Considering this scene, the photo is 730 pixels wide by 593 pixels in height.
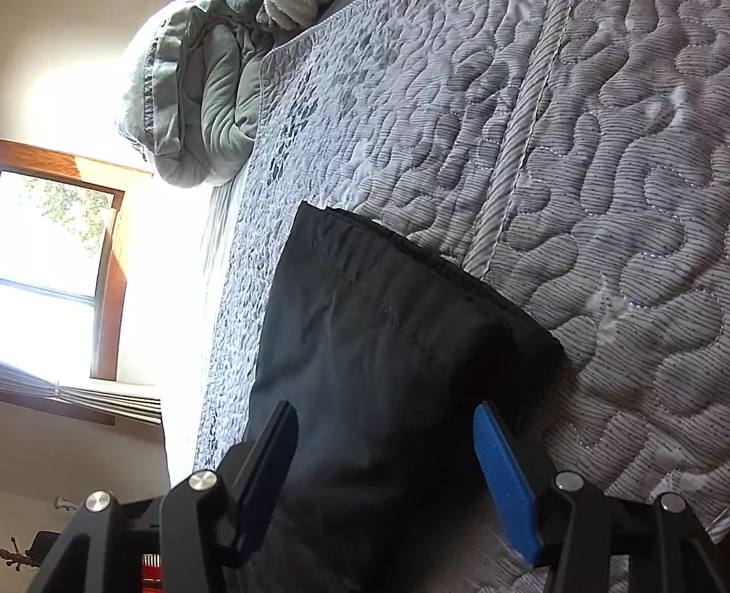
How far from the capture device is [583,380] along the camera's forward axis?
116 millimetres

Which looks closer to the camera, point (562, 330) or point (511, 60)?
point (562, 330)

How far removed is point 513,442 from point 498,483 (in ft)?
0.037

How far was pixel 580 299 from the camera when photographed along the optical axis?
12.4 cm

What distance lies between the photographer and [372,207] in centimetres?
24.2

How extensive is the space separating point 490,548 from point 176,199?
219.2 cm

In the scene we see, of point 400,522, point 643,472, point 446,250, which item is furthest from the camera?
point 446,250

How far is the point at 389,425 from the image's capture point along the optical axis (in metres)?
0.151

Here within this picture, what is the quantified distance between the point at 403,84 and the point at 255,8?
0.705 metres

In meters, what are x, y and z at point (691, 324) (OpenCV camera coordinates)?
(0.102, 0.007, 0.085)

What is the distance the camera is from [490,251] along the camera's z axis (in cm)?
17.1

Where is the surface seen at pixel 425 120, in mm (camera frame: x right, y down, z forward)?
(37, -112, 217)

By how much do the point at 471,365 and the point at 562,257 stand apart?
0.059m

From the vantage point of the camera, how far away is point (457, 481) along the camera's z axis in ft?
0.484

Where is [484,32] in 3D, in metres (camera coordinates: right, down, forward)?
(0.072, -0.169, 0.185)

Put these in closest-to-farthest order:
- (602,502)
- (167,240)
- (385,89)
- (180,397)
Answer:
(602,502) < (385,89) < (180,397) < (167,240)

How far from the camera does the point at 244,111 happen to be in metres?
0.793

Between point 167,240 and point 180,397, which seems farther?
point 167,240

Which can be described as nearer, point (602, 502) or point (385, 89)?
point (602, 502)

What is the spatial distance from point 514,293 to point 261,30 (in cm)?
97.7

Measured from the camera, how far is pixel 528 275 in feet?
0.489

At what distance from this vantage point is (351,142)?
30.0 centimetres

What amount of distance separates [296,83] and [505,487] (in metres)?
0.650
